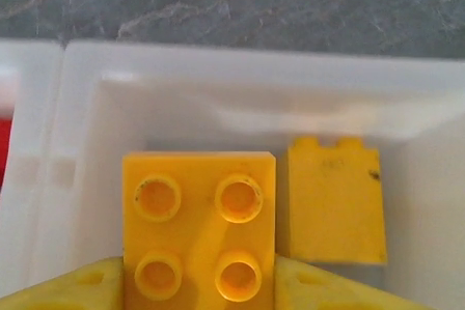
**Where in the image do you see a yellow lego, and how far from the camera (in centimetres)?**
(197, 238), 8 centimetres

